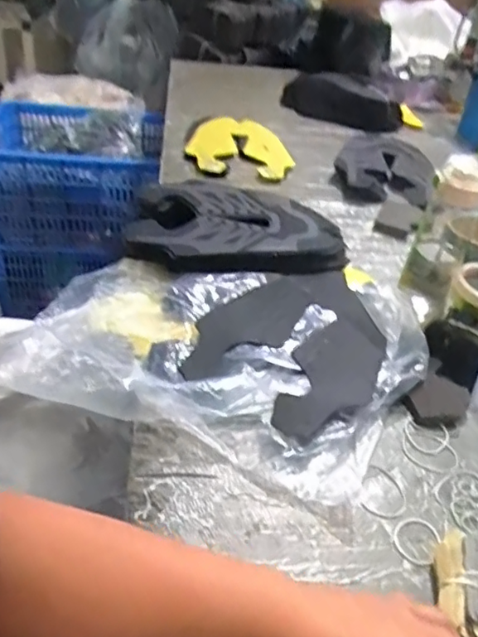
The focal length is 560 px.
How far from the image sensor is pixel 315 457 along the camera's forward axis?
55.9 centimetres

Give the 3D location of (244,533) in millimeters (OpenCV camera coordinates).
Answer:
(5, 189, 502)

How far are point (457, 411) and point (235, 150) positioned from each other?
0.719 meters

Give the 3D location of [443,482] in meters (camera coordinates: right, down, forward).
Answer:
(0.206, 0.165, 0.570)

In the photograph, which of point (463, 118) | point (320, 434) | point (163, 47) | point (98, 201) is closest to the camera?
point (320, 434)

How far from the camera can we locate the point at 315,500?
53.4cm

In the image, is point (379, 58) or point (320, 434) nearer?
point (320, 434)

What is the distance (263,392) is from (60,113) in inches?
59.01

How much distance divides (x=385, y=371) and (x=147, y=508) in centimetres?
29.8

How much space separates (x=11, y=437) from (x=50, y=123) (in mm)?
1255

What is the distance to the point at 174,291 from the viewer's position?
2.328 feet

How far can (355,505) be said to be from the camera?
528 millimetres

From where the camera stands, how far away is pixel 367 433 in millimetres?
592

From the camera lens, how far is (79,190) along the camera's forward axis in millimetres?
1541

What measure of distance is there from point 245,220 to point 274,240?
64 mm

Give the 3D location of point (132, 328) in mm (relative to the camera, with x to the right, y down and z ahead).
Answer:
(-128, 12, 680)

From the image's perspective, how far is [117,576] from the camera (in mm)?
356

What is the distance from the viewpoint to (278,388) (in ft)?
1.966

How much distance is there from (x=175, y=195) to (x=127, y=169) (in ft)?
2.158

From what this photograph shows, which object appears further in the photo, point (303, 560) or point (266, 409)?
point (266, 409)

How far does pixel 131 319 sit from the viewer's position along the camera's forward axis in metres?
0.693

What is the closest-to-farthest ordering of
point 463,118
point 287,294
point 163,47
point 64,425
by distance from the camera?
1. point 287,294
2. point 64,425
3. point 463,118
4. point 163,47

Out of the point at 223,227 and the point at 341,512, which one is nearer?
the point at 341,512
